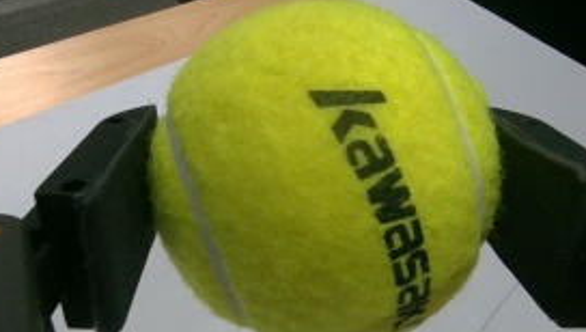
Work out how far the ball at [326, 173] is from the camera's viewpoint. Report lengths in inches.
2.3 in
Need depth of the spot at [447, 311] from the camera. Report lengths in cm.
27.5 cm
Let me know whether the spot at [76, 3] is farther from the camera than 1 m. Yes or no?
yes
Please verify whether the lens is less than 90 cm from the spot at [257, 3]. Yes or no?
yes
